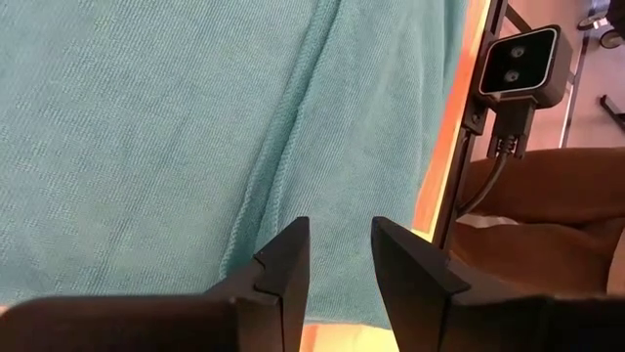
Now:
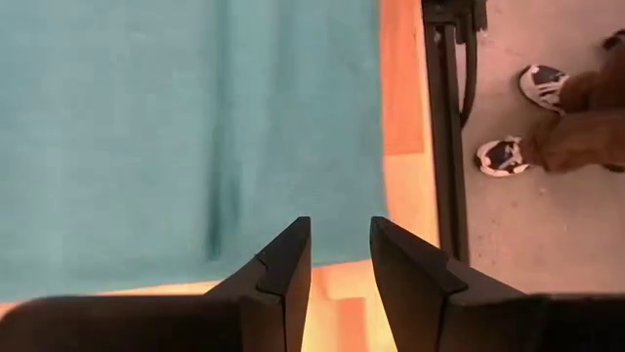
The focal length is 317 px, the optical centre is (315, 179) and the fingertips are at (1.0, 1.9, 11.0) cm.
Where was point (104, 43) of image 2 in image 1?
out of view
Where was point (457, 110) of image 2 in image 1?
[458, 204]
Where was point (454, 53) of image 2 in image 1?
[469, 158]
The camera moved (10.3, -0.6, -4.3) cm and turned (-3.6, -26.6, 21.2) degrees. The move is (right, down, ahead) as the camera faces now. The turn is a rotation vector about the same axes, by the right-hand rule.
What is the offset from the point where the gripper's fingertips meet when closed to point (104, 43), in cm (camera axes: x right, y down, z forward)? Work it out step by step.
Match in image 1: out of view, so can't triangulate
Depth ≈ 19.4 cm
Right of the camera ≈ -13.0 cm
Down from the camera ≈ -8.5 cm
From the fingertips = (right, down, depth) − fingertips = (-13.0, -8.5, 19.4) − (1.0, 1.9, 11.0) = (-14.0, -10.4, 8.4) cm
Is that point where the fingertips would close? no
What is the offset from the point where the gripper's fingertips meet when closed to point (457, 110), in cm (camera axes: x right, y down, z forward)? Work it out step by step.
Match in image 1: (458, 204)
Lens distortion: small
With the camera's turn undone = (458, 204) rotated by (3.6, 26.6, -21.2) degrees = (696, 78)
Parallax in x = 696 − 457 = 239 px
Pixels from centre = 696 − 315 = 381 px
Depth = (focal length × move right − pixels from centre × move ahead) / parallax = (317 × 10.3 − 381 × (-4.3)) / 239 = (3265.1 − (-1638.3)) / 239 = 4903.4 / 239 = 20.5 cm
Right of the camera = (x − centre x) × depth / focal length = (457 − 315) × 20.5 / 317 = 9.2 cm
Down from the camera = (y − centre y) × depth / focal length = (110 − 179) × 20.5 / 317 = -4.5 cm
From the fingertips = (right, down, depth) − fingertips = (9.2, -4.5, 20.5) − (1.0, 1.9, 11.0) = (8.2, -6.4, 9.5) cm
Is that point where the fingertips would close? no
